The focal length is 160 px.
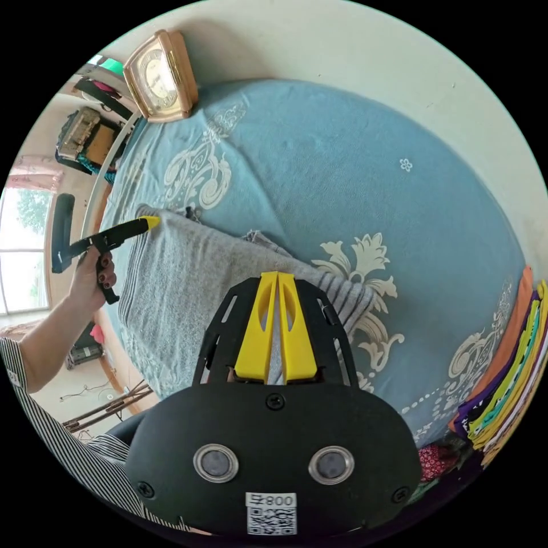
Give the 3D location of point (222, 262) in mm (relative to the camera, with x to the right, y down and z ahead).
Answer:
(-86, -25, 245)

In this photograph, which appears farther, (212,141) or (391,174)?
(212,141)

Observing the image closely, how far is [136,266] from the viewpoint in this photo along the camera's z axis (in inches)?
12.32

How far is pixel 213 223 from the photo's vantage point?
28.3cm

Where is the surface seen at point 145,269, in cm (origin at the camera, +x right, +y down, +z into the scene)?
(-32.0, -2.2, 31.3)

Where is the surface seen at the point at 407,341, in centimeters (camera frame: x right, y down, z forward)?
(21.6, 10.4, 19.7)

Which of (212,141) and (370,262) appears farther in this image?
(212,141)

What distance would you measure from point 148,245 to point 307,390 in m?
0.417

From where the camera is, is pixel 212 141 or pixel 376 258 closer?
pixel 376 258

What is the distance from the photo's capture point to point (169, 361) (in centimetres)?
32.4

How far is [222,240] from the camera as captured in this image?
9.54 inches

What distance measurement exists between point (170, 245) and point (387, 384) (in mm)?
498

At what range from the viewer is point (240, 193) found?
0.857 feet

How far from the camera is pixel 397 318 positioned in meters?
0.202

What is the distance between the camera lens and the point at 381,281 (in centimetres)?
20.7

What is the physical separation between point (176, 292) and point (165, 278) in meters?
0.043

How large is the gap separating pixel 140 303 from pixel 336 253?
1.497 feet

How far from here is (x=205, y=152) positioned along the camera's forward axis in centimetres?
28.1

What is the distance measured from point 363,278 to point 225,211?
0.261 metres

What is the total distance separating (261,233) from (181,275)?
0.567ft

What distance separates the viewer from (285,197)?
0.239 metres
